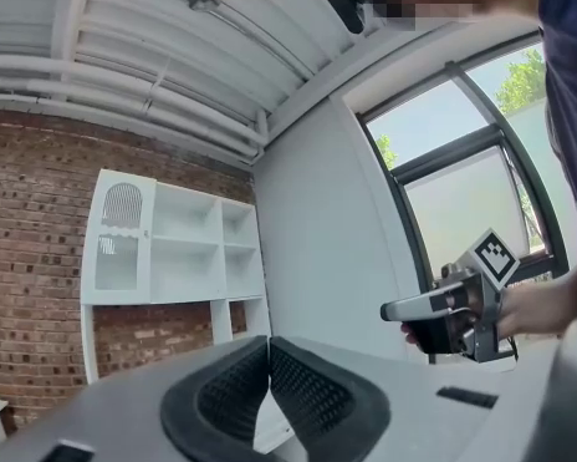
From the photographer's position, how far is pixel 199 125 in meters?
1.273

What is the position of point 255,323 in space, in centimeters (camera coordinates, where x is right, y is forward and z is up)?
(-22.0, 117.7, -63.2)

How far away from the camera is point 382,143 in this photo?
1463 millimetres

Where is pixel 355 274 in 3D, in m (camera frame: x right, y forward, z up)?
(0.420, 1.131, -0.267)

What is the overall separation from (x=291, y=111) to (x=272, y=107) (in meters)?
0.243

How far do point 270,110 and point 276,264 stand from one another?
150.7 cm

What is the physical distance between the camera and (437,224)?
3.808 feet

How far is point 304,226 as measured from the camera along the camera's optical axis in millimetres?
1446

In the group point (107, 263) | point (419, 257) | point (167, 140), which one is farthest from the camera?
point (167, 140)

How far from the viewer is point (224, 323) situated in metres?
0.947

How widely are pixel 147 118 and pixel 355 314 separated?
1996 mm

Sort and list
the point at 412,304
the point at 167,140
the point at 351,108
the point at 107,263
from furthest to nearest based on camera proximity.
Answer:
the point at 351,108 > the point at 167,140 > the point at 107,263 > the point at 412,304

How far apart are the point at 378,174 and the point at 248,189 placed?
1.247m

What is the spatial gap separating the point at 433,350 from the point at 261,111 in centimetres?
206.7

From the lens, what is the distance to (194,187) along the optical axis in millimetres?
1412

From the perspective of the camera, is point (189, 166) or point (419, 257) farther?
point (189, 166)

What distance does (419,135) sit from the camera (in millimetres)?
1280

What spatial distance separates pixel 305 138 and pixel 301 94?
43.9 cm

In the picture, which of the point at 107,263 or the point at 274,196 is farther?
the point at 274,196

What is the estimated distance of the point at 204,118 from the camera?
131.5cm

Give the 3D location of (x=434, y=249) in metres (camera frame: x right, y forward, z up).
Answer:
(1.013, 1.137, -0.110)

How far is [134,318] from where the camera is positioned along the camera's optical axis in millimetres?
789

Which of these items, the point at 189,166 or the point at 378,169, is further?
the point at 189,166
